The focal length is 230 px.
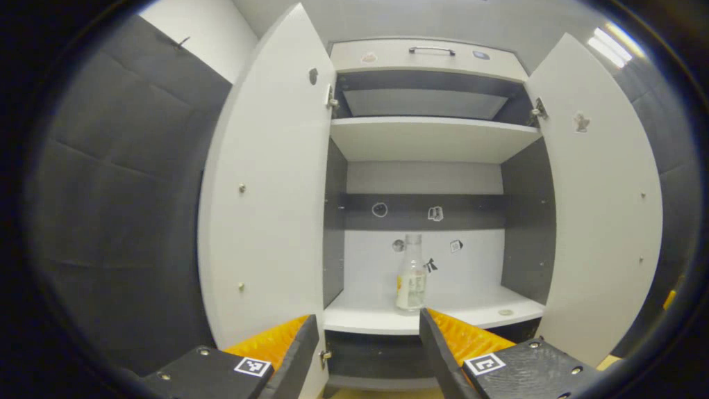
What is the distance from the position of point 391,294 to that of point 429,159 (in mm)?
477

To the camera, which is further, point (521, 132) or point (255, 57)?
point (521, 132)

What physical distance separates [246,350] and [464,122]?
1.681ft

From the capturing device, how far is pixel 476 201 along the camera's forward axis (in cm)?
62.5

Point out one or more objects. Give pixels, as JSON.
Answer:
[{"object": "clear glass bottle", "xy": [411, 281]}]

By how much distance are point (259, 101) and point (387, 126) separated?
12.25 inches

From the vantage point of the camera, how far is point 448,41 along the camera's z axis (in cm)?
41.2

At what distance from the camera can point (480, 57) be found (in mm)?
389

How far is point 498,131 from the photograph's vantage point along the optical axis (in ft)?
1.32

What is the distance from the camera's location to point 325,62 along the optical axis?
36.9 centimetres

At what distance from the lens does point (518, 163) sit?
50.0 centimetres

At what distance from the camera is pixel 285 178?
26.6 cm

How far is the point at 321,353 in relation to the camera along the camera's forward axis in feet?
1.06

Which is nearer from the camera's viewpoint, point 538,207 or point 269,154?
point 269,154

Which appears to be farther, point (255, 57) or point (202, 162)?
point (202, 162)

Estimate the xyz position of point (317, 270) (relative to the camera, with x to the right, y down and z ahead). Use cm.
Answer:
(-6.5, 13.6, 35.9)

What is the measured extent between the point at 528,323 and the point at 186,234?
48.54 inches

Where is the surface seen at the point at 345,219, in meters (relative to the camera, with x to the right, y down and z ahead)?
(-0.028, 0.069, 0.678)
